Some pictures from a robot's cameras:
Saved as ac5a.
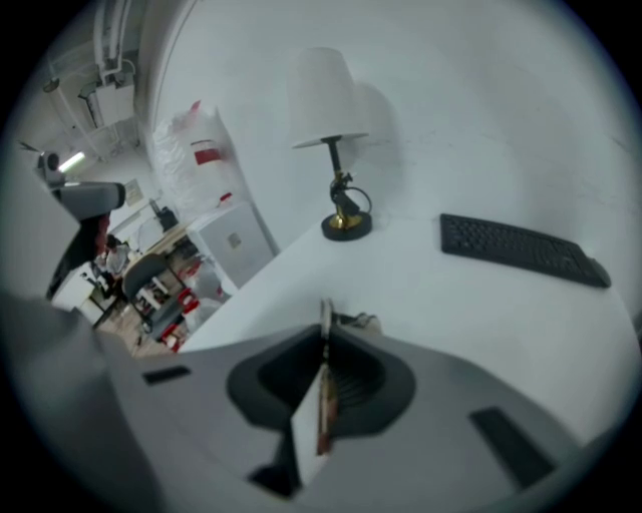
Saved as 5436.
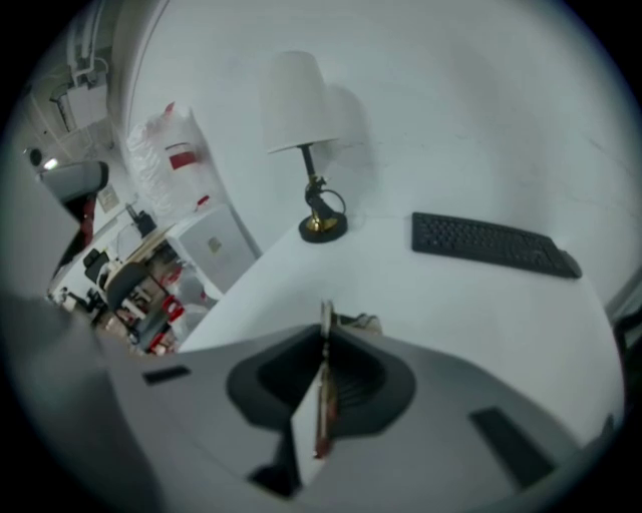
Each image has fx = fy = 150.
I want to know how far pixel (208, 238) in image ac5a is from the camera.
54.4 cm.
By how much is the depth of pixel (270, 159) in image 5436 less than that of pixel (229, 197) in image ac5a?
22.2 cm.
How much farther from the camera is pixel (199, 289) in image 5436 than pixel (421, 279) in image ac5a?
85.4 cm.
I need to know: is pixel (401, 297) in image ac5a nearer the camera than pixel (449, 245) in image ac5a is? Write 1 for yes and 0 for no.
1
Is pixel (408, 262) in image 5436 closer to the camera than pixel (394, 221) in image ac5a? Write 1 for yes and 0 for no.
1
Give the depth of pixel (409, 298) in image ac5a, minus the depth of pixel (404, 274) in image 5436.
-5.4 cm.
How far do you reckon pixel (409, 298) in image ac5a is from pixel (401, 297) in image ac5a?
1.3 cm.
